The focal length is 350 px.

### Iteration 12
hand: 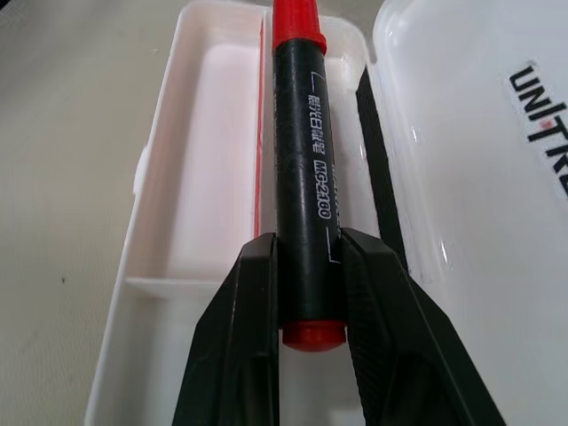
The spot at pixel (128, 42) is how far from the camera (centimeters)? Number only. 16.8
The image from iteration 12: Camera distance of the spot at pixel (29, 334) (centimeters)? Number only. 10.3

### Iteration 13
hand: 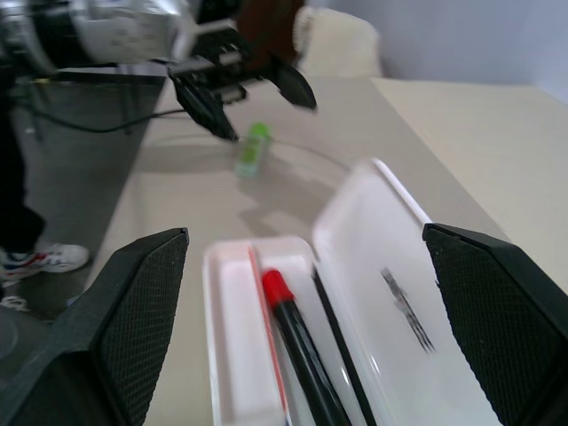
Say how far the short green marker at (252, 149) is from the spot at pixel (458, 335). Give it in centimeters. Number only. 35.8
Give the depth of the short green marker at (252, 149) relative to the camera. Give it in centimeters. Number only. 41.7
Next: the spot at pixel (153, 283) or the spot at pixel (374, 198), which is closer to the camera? spot at pixel (153, 283)
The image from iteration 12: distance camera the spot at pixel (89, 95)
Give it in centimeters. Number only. 14.9
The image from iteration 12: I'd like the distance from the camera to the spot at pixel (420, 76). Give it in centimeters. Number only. 13.4
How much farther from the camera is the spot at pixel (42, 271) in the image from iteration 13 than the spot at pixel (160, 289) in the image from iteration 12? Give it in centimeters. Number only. 96.4
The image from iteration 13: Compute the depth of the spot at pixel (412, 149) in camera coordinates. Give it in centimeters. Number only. 47.1
